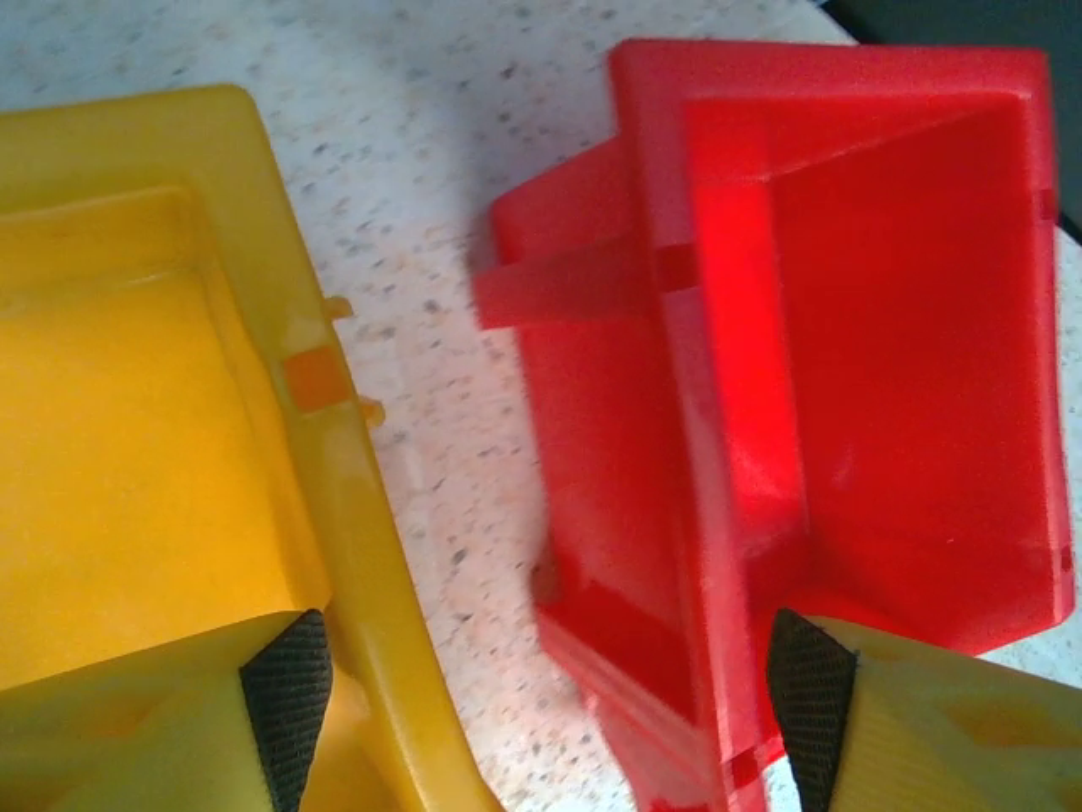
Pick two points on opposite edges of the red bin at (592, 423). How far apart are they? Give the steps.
Real size ~ 13.0 cm
Opposite edges: (536, 433), (1059, 409)
Size in pixels = sqrt((1059 - 536)**2 + (433 - 409)**2) = 524 px
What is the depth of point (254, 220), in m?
0.10
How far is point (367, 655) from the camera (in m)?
0.11
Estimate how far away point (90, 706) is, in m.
0.07
